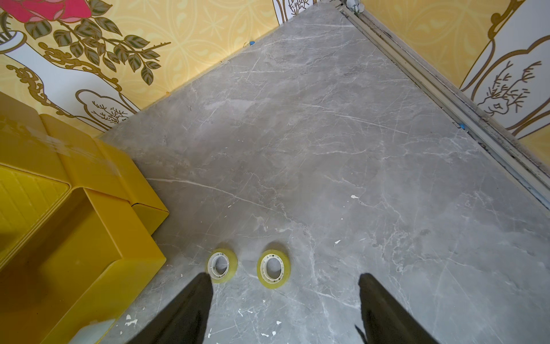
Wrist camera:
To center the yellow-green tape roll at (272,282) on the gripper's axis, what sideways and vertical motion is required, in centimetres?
The gripper should go 1.4 centimetres left and 15.8 centimetres down.

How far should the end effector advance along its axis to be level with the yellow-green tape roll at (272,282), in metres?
Looks like 0.114 metres.

